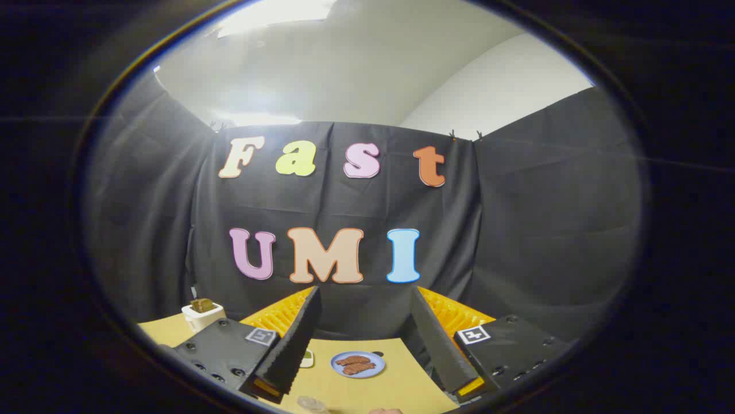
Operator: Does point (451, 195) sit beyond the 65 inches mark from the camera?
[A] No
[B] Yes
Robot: [A] No
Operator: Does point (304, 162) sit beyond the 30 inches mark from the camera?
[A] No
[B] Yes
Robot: [B] Yes
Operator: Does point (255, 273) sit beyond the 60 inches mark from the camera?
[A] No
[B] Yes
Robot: [A] No
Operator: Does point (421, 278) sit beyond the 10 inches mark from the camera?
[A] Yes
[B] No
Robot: [A] Yes
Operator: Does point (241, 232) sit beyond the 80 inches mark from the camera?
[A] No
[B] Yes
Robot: [A] No
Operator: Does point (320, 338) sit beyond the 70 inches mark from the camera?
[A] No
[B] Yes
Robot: [A] No
